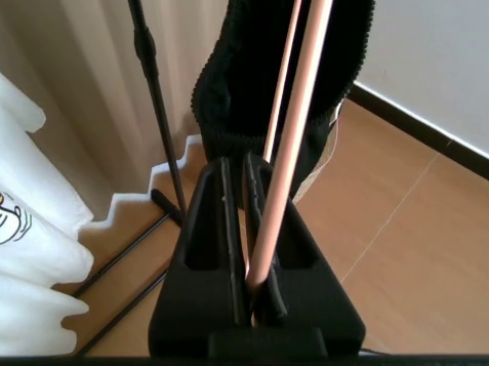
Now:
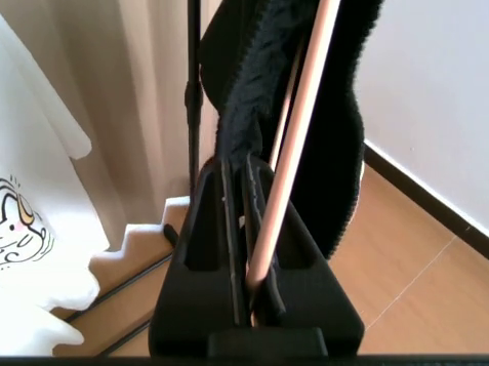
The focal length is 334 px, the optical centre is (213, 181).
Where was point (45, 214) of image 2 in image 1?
[14, 192]
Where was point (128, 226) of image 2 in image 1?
[114, 195]
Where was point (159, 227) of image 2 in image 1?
[147, 194]
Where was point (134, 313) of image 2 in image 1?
[137, 279]
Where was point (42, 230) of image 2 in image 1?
[15, 208]
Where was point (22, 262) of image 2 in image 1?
[3, 244]
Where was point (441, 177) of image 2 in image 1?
[418, 97]
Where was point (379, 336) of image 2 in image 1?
[373, 260]
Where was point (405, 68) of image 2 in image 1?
out of view
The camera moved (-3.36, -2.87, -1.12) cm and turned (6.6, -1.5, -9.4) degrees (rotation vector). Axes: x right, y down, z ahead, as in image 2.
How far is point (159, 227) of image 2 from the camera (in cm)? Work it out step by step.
In image 1: (147, 194)
Lens distortion: small
Corrected for the turn = (147, 194) rotated by (-6.6, 1.5, 9.4) degrees = (151, 222)
Parallax in x = 151 - 159 = -8 px, too small to triangulate
Depth: about 134.3 cm
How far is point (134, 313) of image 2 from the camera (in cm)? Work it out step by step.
In image 1: (137, 279)
Lens distortion: small
Corrected for the turn = (137, 279) rotated by (-6.6, 1.5, 9.4) degrees = (125, 308)
Parallax in x = 125 - 134 = -9 px, too small to triangulate
Depth: about 113.2 cm
